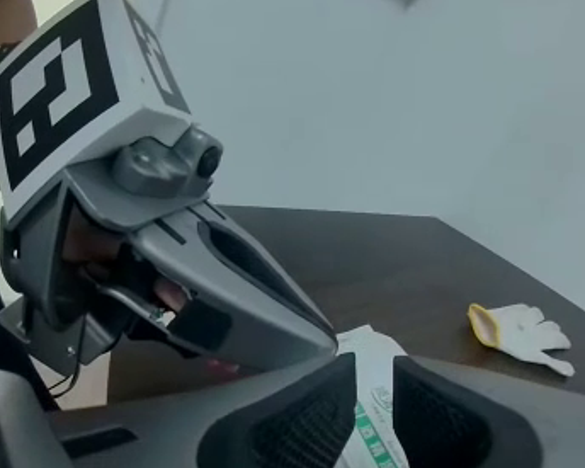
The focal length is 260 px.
**Question:** What's the camera's distance to the surface at (582,383)? Give it in centimeters. Roughly is fine. Say it as you would aloud.
**Answer:** eighteen centimetres

**Question:** The surface at (283,152) vs the surface at (563,33), which is nearer the lens?
**Answer:** the surface at (563,33)

**Question:** How far does the camera sit from the surface at (238,210)? Give it in centimeters. Roughly is fine. Say it as you would aloud.
**Answer:** fifty-four centimetres

**Question:** At what distance from the camera does the surface at (255,51) appear? Give it in centimeters. Roughly is fine. Say it as you would aloud.
**Answer:** eighty-nine centimetres

**Question:** What depth would a depth sensor at the camera report for the surface at (356,24)? Give it in centimeters. Roughly is fine. Say it as you would aloud.
**Answer:** ninety-three centimetres

**Question:** If I'm looking through this camera, how far away is the surface at (531,361)? Give it in centimeters. Roughly is fine. Say it as you would aloud.
**Answer:** twenty-two centimetres

**Question:** Estimate the true distance between the surface at (255,51) and the surface at (582,383). Give it in centimeters. Roughly is fine. Say it as you would aloud.
**Answer:** one hundred twenty-eight centimetres

